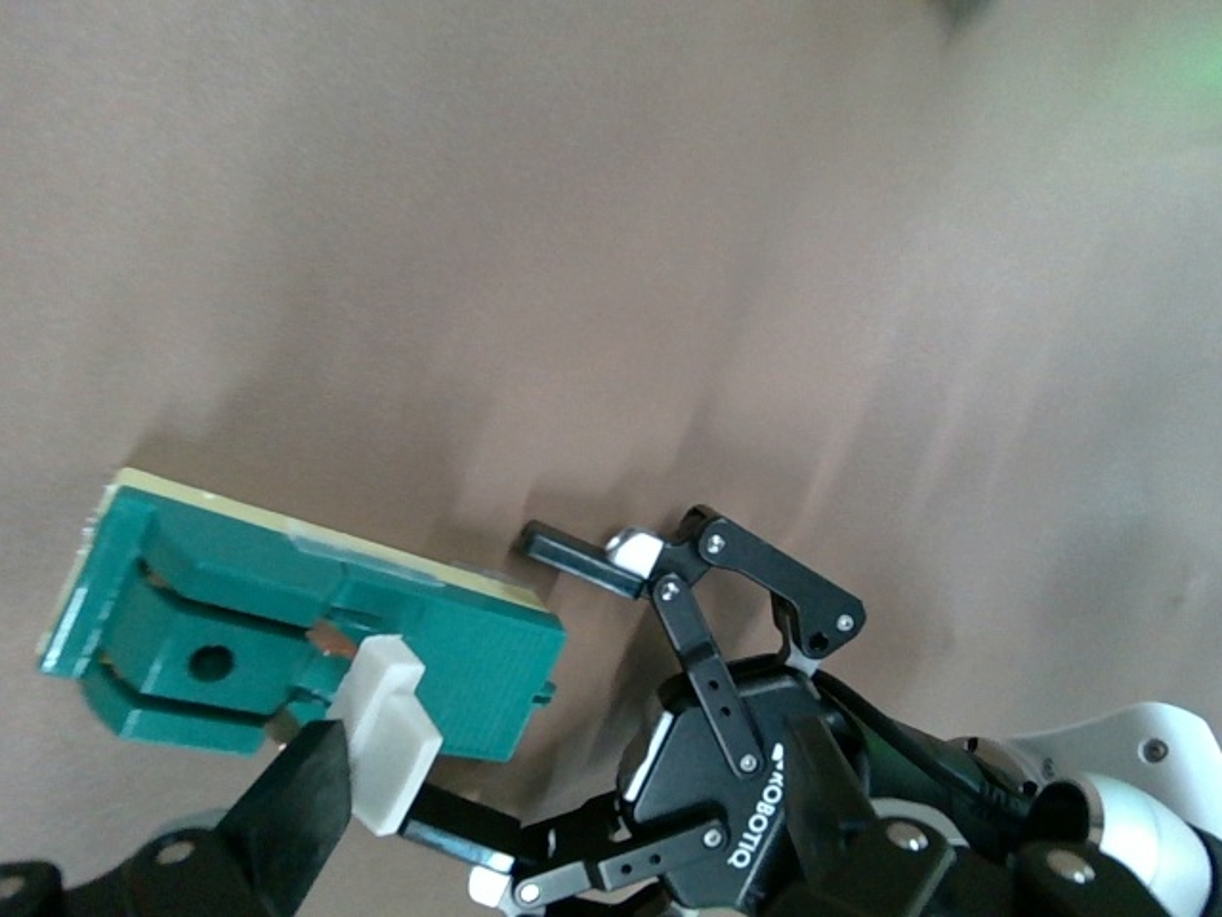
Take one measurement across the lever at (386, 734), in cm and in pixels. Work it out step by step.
True size ≈ 3.4 cm
Opposite edges: (362, 640), (406, 812)
Size in pixels = √((406 - 362)² + (812 - 640)²) = 178 px
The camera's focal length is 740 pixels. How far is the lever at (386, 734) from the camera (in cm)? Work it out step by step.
Depth = focal length · true size / size in pixels = 740 · 3.4 / 178 = 14.1 cm
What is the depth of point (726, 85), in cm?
22.6
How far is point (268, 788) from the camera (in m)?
0.121
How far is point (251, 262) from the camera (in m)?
0.181
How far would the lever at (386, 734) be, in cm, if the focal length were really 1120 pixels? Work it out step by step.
Depth = focal length · true size / size in pixels = 1120 · 3.4 / 178 = 21.4 cm
